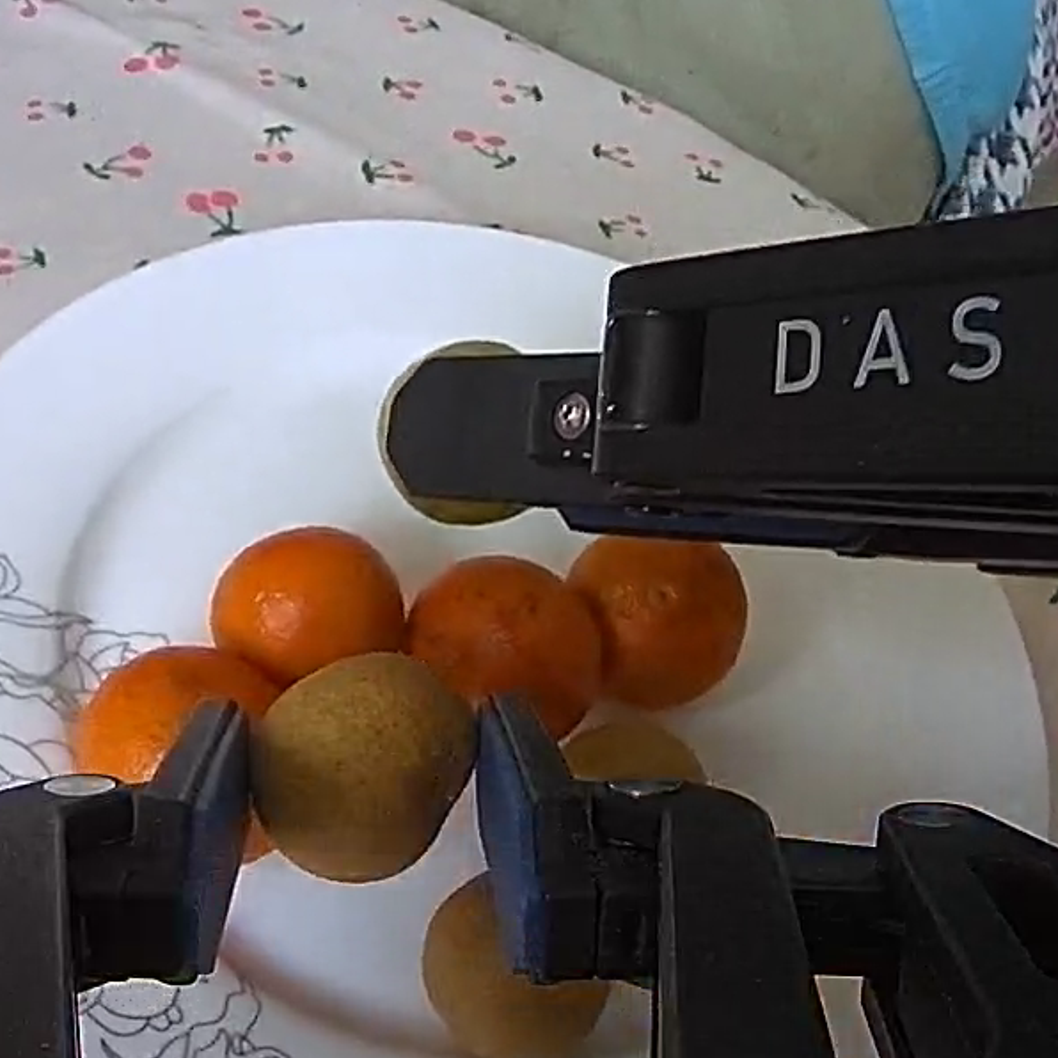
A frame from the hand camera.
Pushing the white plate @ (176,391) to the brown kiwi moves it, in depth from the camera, closer
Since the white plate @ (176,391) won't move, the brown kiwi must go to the left in the image to meet it.
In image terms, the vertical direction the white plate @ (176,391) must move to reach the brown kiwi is down.
